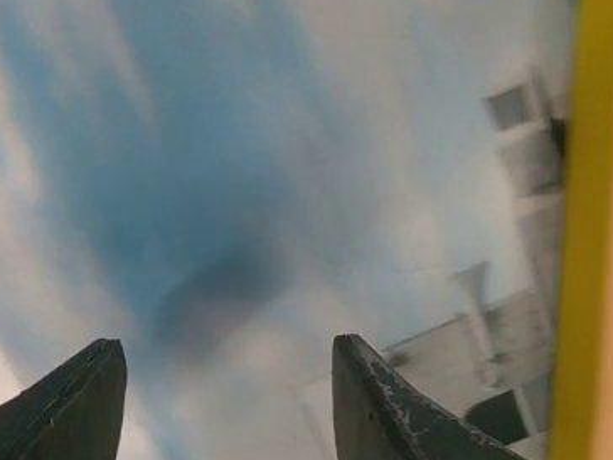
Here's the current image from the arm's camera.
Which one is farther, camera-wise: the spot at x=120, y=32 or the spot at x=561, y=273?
the spot at x=561, y=273

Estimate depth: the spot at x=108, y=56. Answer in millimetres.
153 mm

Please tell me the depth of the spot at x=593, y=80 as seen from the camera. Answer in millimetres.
164 mm

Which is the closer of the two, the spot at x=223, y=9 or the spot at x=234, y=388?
the spot at x=223, y=9

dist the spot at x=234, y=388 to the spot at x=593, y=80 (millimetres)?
111 mm

